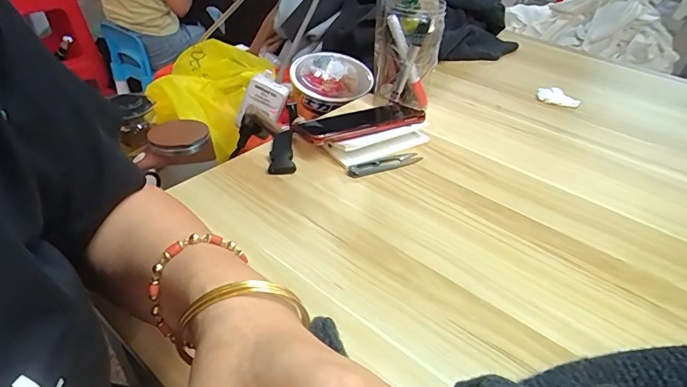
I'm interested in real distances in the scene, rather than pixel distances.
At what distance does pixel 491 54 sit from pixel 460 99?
21.8cm

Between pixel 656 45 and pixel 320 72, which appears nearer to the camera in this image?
pixel 320 72

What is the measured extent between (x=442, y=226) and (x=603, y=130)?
0.362m

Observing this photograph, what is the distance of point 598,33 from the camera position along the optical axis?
1.791m

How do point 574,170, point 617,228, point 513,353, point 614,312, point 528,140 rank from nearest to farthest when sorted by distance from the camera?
point 513,353
point 614,312
point 617,228
point 574,170
point 528,140

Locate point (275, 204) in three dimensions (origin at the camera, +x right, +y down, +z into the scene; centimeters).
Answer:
(-7.4, 1.2, 46.4)

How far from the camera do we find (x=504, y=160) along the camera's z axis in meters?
0.563

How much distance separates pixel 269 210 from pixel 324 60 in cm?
44.0

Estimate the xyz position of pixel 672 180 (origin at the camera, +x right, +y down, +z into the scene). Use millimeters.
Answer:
(421, -17, 546)

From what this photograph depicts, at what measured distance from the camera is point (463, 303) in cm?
37.4

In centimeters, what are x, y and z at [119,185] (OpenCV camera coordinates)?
(-14.9, -0.5, 28.5)

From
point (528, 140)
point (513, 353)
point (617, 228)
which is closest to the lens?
point (513, 353)

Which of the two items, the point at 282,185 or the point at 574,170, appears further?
the point at 574,170

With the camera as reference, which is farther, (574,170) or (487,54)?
(487,54)

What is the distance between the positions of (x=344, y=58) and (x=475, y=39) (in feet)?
0.881

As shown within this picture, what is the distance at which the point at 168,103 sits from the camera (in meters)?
0.800

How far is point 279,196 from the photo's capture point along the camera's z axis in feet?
1.561

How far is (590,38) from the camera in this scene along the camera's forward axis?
1855 mm

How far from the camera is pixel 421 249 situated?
423mm

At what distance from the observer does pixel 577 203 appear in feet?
1.629

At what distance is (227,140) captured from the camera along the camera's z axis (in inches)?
30.59

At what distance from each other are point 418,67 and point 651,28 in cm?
164.6

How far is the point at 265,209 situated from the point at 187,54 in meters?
0.584
